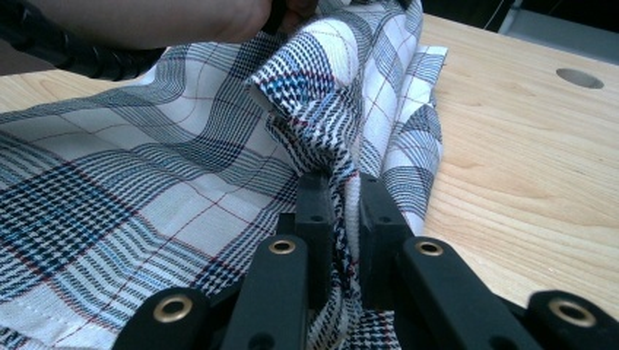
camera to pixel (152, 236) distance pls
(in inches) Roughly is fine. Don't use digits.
five inches
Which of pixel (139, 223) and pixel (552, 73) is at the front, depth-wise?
pixel (139, 223)
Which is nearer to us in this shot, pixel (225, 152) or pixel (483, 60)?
pixel (225, 152)
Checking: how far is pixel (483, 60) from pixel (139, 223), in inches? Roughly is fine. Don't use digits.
sixteen inches
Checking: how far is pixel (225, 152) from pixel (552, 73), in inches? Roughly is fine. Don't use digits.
sixteen inches
